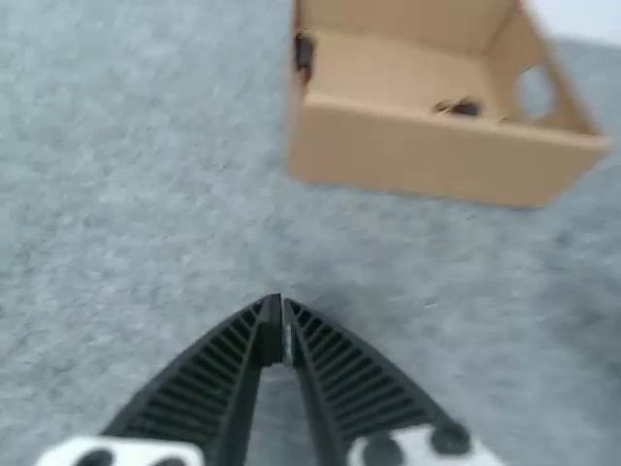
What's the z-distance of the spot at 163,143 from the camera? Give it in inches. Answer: 11.0
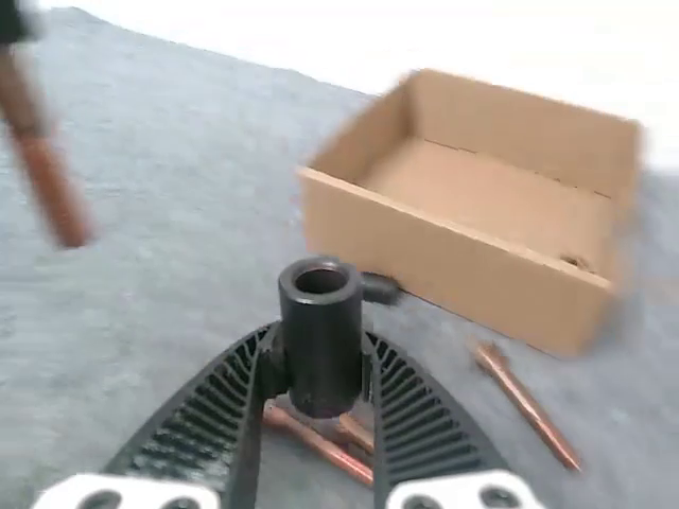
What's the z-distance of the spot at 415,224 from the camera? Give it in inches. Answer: 11.1
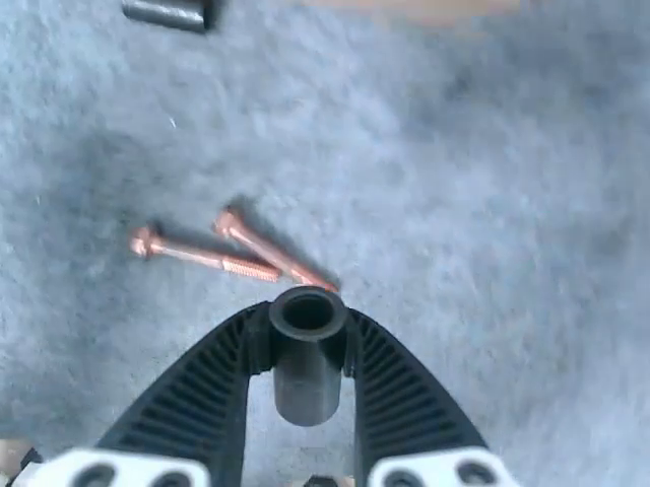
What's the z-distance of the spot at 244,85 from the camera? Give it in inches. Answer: 8.4
